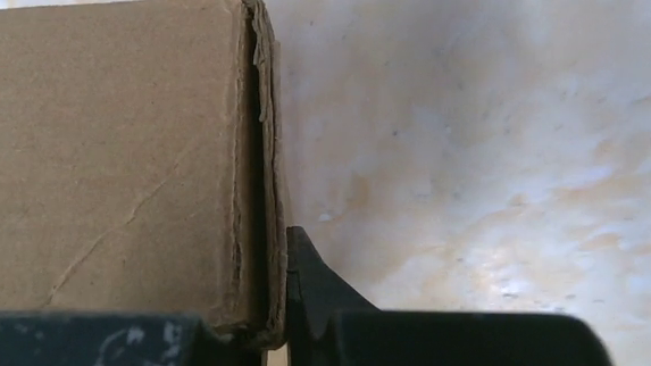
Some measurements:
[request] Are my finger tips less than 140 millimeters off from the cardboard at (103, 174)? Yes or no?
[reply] Yes.
